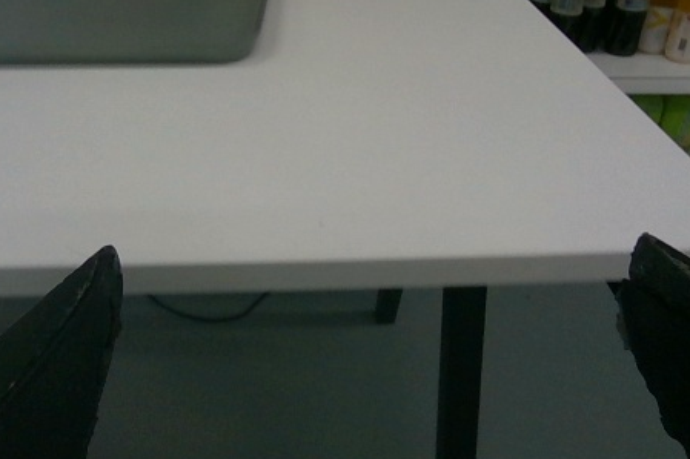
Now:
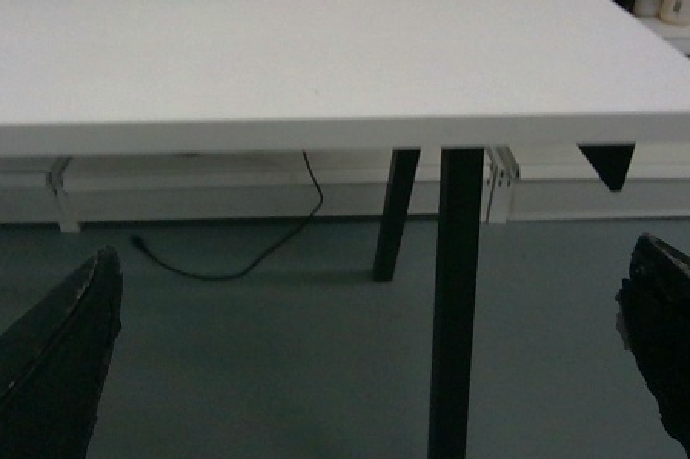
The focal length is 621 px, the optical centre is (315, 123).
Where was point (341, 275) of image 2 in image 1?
[343, 317]
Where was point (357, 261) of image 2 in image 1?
[358, 304]
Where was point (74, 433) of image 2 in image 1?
on the gripper
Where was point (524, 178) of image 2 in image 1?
hidden
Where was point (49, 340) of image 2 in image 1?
on the gripper
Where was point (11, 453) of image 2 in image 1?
on the gripper
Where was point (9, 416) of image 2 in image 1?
on the gripper
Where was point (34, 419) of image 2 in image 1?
on the gripper
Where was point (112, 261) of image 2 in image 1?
on the gripper
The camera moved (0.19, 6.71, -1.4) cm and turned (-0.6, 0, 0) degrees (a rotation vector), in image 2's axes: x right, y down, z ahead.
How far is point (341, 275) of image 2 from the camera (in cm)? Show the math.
Same point in image 1: (343, 317)
Lens distortion: small
With the camera's turn undone = (343, 317) rotated by (0.6, 0, 0) degrees = (343, 310)
Shift in y = 310 − 275 = 35 px
Pixels from centre = 310 − 123 = 187 px
Depth = (focal length × move down − pixels from centre × move ahead) / shift = (621 × 6.71 − 187 × (-1.4)) / 35 = (4166.91 − (-261.8)) / 35 = 4428.71 / 35 = 126.5 cm
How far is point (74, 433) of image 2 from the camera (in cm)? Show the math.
Same point in image 1: it moves with the camera, so can't triangulate
Depth by eye ≈ 8.3 cm
